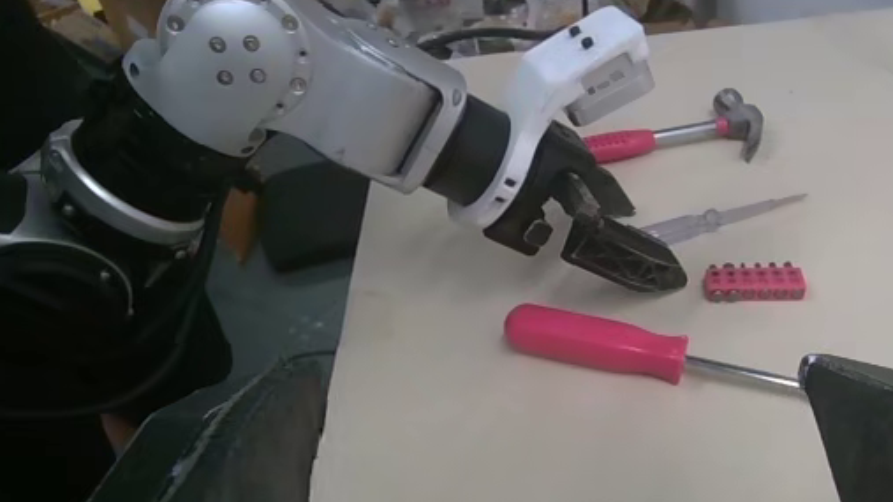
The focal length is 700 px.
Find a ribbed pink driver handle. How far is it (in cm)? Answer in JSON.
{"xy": [543, 332], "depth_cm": 33.0}
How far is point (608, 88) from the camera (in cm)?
32.2
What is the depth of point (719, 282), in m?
0.355
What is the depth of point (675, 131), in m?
0.471
